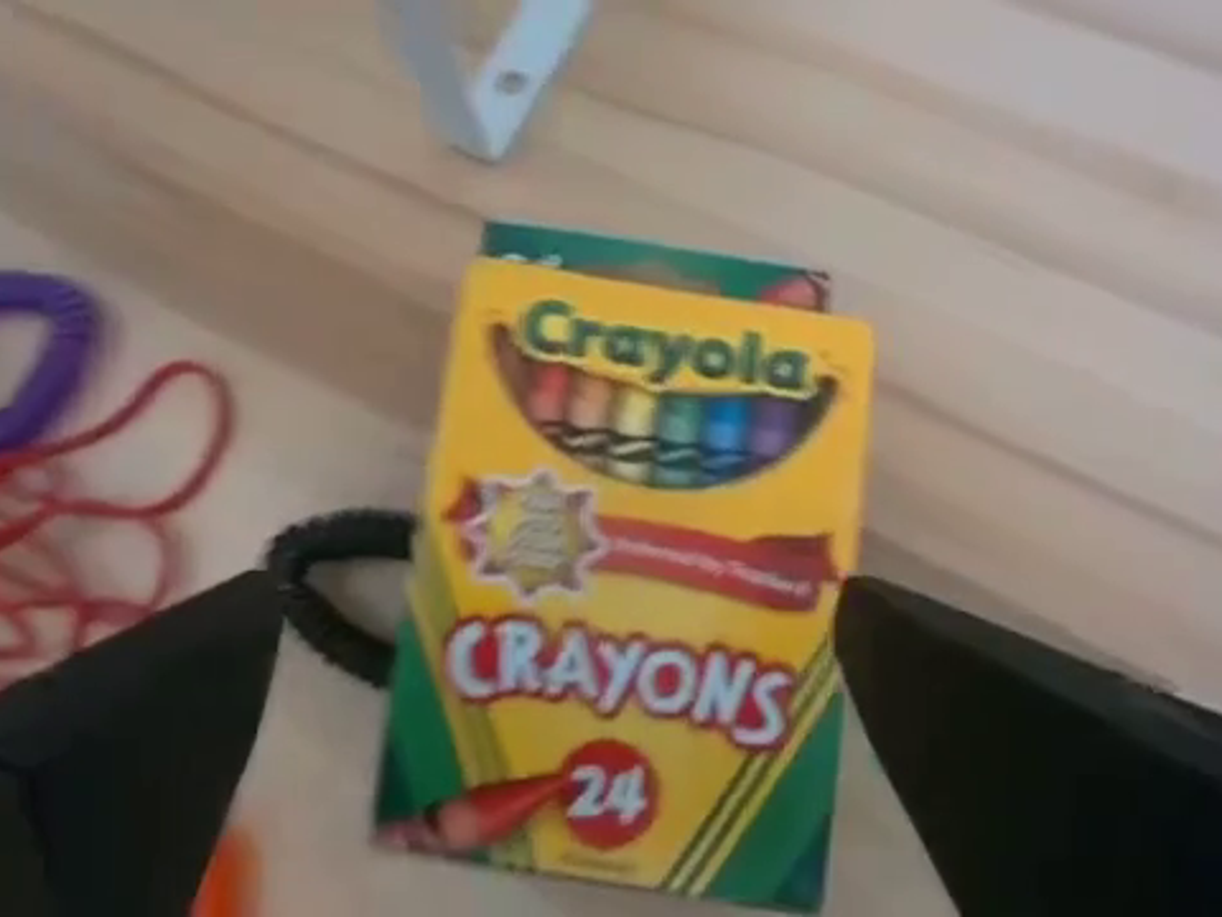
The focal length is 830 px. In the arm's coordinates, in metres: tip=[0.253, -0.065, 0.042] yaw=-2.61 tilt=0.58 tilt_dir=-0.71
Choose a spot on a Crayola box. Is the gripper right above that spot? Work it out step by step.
Crayola box: pixel (612, 750)
Spot straight below the gripper: (588, 606)
Error right in the image ≈ 0.003 m
Error up in the image ≈ -0.020 m
Image right, in the arm's axes = (cos(yaw), sin(yaw)) = (cos(-2.61), sin(-2.61)) = (-0.862, -0.507)
Image up, in the arm's axes = (-sin(yaw), cos(yaw)) = (0.507, -0.862)
Move = error right × image right + error up × image up = 0.003 × (-0.862, -0.507) + (-0.020) × (0.507, -0.862) = (-0.013, 0.016) m
Target = tip + move = (0.253, -0.065) + (-0.013, 0.016) = (0.240, -0.049) m
Length of the move = √((-0.013)² + 0.016²) = 0.021 m
Lined up (within 0.02 m)? 0.021 ≥ 0.02, so no
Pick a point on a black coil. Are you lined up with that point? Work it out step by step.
Black coil: pixel (352, 533)
Spot straight below the gripper: (588, 606)
Error right in the image ≈ -0.050 m
Error up in the image ≈ 0.016 m
Image right, in the arm's axes = (cos(yaw), sin(yaw)) = (cos(-2.61), sin(-2.61)) = (-0.862, -0.507)
Image up, in the arm's axes = (-sin(yaw), cos(yaw)) = (0.507, -0.862)
Move = error right × image right + error up × image up = -0.050 × (-0.862, -0.507) + 0.016 × (0.507, -0.862) = (0.051, 0.012) m
Target = tip + move = (0.253, -0.065) + (0.051, 0.012) = (0.304, -0.053) m
Length of the move = √(0.051² + 0.012²) = 0.052 m
Lined up (within 0.02 m)? 0.052 ≥ 0.02, so no
